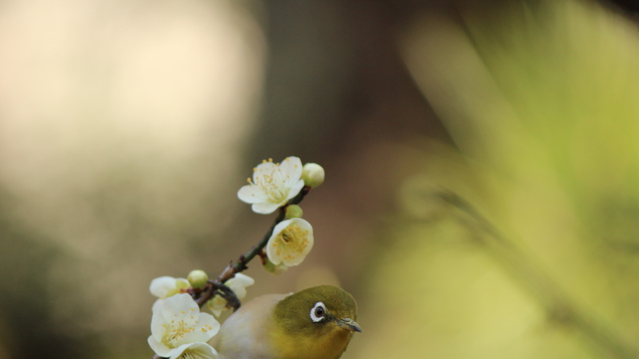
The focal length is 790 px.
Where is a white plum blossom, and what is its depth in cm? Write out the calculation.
Location: (273, 184)
Edges: (244, 202), (302, 164)
Apparent size = √((302 − 244)² + (202 − 164)²) = 69 px
True size ≈ 2.2 cm
Depth = focal length × true size ÷ apparent size = 790 × 2.2 ÷ 69 = 25.2 cm
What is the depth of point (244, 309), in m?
0.327
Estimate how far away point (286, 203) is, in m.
0.251
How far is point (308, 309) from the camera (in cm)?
29.7
